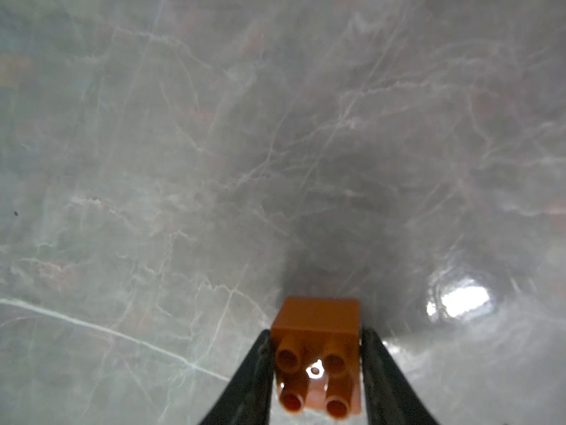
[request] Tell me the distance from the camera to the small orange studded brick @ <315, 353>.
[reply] 8.3 cm
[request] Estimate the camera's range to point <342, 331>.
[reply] 8.0 cm
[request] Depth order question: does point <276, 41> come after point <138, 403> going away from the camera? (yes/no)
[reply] no
